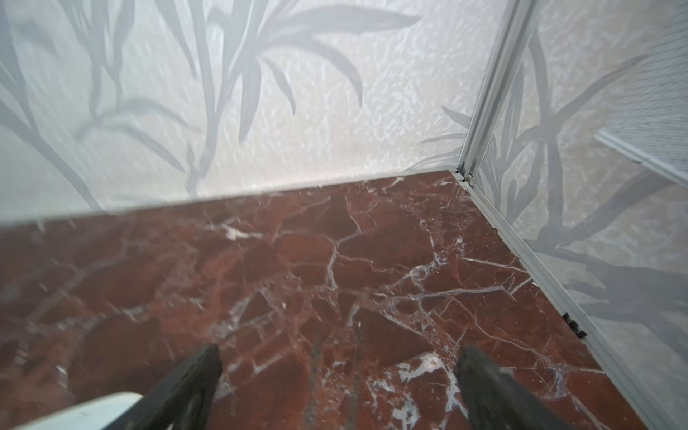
1. what is distance of the point at (x=412, y=331) to the camera
The distance from the camera to the point at (x=412, y=331) comes out to 293 mm.
2. how far away is the point at (x=539, y=86) from the camera in this shot
The point at (x=539, y=86) appears at a camera distance of 372 mm.
3. What distance is the point at (x=85, y=153) from the camera at?
The distance between the lens and the point at (x=85, y=153) is 447 mm.
4. Camera-to-point at (x=242, y=258) range?
From where the picture was taken, the point at (x=242, y=258) is about 387 mm away.
